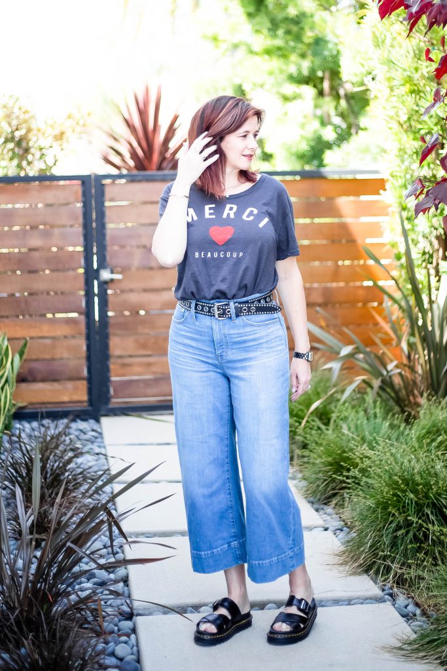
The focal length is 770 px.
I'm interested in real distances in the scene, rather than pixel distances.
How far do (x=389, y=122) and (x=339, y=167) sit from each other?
18.9 feet

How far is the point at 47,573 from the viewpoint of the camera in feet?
7.14

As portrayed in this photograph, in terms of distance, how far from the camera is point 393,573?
9.51ft

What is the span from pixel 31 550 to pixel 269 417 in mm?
808

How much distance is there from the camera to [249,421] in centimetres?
241

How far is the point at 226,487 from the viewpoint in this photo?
251 cm

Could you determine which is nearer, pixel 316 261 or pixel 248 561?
pixel 248 561

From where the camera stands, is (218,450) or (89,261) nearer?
(218,450)

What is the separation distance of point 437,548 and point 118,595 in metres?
1.25

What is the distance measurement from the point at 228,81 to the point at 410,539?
10401mm

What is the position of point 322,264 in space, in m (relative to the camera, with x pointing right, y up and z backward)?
(0.80, 0.57, -6.19)

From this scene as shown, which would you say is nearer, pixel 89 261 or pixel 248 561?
pixel 248 561

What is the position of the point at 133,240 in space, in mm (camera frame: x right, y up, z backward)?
(-703, 741, -5961)

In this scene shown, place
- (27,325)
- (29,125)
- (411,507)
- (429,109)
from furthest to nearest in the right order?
(29,125), (27,325), (411,507), (429,109)

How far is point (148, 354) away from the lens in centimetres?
604

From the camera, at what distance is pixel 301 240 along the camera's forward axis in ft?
20.2

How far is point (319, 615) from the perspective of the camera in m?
2.68

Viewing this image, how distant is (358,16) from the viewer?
579 cm

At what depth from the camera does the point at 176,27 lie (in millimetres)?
20016

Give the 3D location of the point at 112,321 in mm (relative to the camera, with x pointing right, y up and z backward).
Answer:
(-869, 110, -5980)

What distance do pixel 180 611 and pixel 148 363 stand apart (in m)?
3.43

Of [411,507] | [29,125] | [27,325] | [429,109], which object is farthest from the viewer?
[29,125]

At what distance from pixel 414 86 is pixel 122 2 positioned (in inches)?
752
